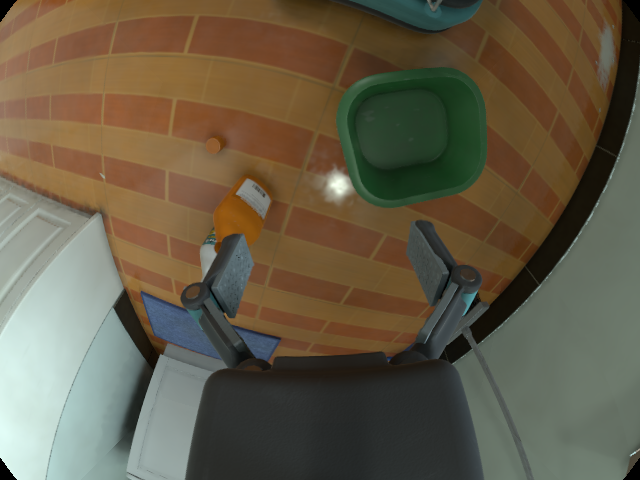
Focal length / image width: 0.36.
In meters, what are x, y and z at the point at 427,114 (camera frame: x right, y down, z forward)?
(0.239, -0.278, 0.428)

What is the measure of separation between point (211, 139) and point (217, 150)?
2.9 cm

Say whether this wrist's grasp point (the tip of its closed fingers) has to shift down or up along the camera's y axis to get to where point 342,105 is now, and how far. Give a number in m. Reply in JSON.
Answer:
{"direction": "up", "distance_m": 0.222}

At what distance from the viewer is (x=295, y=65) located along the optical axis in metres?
0.38

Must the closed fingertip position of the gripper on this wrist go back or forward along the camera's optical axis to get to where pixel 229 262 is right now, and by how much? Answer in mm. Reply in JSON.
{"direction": "back", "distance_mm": 25}

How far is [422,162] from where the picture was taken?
0.50 m

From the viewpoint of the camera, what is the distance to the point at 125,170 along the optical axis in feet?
1.60

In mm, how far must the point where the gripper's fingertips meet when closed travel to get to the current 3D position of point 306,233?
487

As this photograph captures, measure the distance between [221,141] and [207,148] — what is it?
0.04 m

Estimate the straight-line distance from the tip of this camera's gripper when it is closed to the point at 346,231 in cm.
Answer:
48.6

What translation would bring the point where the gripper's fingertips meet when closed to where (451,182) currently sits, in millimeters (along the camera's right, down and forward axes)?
(274, -124, 294)

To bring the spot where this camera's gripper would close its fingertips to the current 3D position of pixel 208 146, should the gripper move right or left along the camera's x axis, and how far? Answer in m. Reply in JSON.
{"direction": "left", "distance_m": 0.254}

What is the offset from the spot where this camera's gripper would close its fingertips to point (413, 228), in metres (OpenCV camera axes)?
(0.048, -0.008, -0.013)

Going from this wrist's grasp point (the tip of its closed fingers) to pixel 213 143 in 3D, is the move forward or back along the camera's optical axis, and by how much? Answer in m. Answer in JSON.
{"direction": "forward", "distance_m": 0.313}

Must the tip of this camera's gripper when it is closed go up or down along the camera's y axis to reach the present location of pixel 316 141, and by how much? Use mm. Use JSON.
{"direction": "up", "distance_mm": 217}

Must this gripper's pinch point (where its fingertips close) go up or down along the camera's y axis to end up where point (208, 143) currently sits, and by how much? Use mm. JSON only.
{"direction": "up", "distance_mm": 217}

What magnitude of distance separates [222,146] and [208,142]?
0.03 meters

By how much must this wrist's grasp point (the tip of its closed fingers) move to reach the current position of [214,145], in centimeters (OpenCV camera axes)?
(-23.9, -21.1, 31.6)

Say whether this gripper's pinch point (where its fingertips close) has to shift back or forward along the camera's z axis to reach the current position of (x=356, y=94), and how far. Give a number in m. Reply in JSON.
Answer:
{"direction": "forward", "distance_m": 0.190}

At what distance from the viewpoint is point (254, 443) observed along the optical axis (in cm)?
3.6
